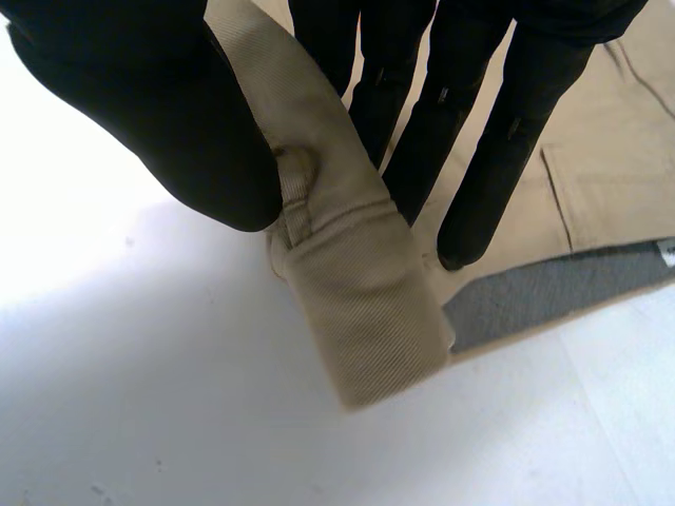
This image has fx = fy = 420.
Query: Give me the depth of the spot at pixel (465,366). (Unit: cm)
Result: 18.1
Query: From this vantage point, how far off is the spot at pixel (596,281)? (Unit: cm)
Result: 22.7
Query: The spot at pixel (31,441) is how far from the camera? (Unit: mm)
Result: 143
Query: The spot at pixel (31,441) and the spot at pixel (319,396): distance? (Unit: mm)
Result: 102
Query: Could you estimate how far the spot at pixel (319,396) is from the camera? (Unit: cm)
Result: 16.6
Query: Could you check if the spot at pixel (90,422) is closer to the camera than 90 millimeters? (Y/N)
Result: N.
